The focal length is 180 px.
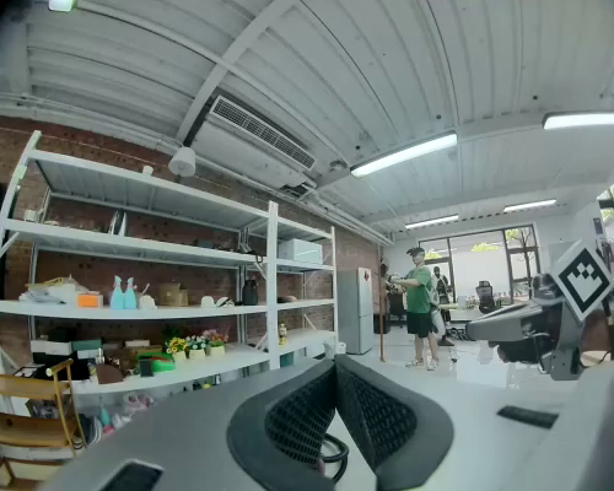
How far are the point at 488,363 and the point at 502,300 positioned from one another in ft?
10.188

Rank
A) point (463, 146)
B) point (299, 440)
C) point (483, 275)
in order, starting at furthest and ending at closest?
1. point (483, 275)
2. point (463, 146)
3. point (299, 440)

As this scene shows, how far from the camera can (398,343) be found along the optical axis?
313.8 centimetres

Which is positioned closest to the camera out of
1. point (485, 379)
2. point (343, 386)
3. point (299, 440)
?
point (299, 440)

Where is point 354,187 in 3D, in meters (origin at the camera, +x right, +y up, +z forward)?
(0.806, 1.038, 3.157)

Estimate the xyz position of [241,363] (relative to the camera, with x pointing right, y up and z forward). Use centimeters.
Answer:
(-53.7, -90.1, 125.0)

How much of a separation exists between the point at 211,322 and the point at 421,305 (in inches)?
100.80

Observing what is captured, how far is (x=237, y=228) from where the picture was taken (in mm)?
2119

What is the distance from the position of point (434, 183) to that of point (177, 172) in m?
3.618

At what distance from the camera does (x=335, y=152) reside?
2.013 m

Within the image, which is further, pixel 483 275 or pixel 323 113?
pixel 483 275

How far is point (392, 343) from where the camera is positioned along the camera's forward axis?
3171 millimetres

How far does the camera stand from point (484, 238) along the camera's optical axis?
409.6cm

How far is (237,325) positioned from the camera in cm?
188.7

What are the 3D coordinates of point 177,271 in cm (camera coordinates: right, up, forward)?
(-125.4, -22.1, 163.1)

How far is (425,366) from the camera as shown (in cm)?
190.0

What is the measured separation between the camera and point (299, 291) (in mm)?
2740

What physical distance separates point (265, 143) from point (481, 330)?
6.788 ft

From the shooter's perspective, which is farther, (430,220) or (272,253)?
(430,220)

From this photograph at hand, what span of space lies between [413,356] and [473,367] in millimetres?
952

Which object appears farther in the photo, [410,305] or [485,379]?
[410,305]

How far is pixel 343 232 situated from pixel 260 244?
2.205 metres

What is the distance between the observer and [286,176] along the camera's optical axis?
7.584 ft
